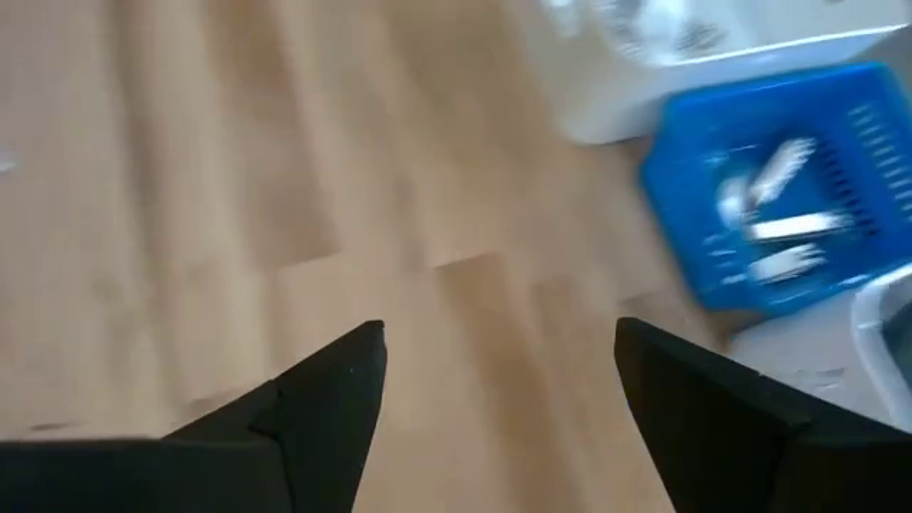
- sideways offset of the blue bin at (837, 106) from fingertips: Right 0.215m
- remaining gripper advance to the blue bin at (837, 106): 0.198m
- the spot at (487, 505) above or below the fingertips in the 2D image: Below
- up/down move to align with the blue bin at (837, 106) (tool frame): Up 0.044m
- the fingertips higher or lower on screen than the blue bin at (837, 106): Lower
